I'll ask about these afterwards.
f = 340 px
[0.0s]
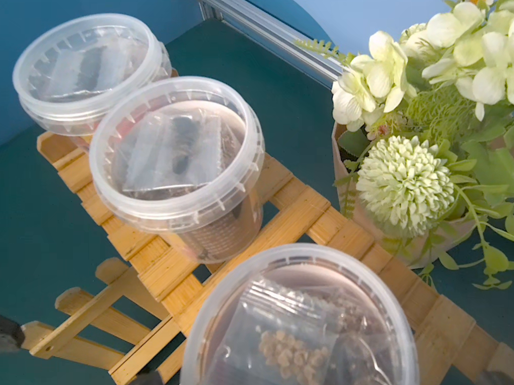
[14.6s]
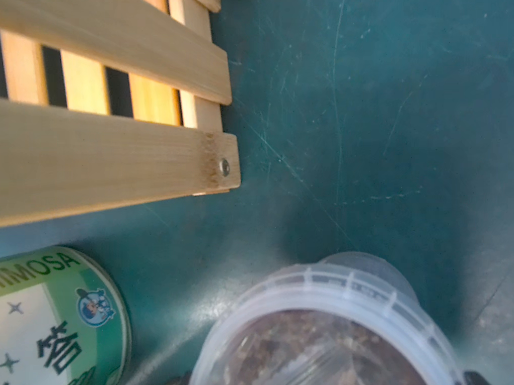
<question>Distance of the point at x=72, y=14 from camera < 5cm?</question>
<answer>no</answer>
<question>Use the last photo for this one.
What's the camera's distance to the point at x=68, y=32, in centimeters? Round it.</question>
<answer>9cm</answer>
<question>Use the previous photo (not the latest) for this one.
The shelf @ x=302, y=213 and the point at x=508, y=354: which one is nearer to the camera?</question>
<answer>the point at x=508, y=354</answer>
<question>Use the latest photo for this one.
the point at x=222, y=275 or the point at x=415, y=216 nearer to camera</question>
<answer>the point at x=415, y=216</answer>
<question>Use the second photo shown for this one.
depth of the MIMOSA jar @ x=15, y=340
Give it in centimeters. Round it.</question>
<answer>14cm</answer>
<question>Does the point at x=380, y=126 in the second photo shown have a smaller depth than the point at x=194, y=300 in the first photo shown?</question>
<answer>yes</answer>
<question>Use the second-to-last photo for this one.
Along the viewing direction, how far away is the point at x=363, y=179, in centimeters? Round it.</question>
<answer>22cm</answer>
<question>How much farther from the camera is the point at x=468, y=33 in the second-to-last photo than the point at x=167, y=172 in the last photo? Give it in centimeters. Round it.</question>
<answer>7cm</answer>
